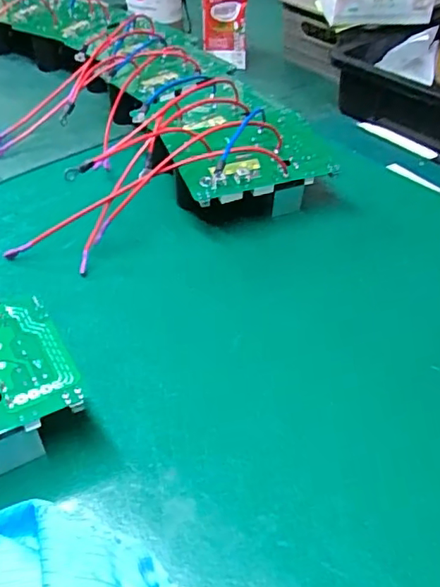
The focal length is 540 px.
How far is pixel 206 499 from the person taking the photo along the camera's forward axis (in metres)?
0.34

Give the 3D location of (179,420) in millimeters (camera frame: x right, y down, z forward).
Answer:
(-30, 94, 398)

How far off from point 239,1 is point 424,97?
342 millimetres

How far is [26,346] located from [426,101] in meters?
0.58

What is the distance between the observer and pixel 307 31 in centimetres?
90.2

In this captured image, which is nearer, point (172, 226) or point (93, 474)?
point (93, 474)

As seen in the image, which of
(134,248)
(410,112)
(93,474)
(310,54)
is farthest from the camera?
(310,54)

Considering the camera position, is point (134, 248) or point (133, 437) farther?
point (134, 248)

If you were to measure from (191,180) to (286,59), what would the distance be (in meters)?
0.49

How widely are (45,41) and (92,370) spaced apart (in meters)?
0.67

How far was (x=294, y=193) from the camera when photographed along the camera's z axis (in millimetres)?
568

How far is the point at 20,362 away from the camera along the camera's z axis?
1.185 feet

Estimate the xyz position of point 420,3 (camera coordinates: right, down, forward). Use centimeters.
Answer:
(27.7, -39.7, 75.6)

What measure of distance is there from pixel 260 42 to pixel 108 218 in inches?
22.67

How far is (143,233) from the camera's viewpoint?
0.56m

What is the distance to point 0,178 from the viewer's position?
2.102ft

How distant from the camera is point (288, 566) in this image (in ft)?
1.03

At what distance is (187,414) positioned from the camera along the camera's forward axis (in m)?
0.40

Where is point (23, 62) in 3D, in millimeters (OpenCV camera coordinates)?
(-318, -374, 929)

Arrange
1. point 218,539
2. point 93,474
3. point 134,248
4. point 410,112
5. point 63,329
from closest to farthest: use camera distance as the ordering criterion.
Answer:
point 218,539 → point 93,474 → point 63,329 → point 134,248 → point 410,112

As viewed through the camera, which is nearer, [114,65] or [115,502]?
[115,502]

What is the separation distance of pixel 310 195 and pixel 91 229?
227 mm

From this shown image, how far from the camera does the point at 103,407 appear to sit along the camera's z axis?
394 mm
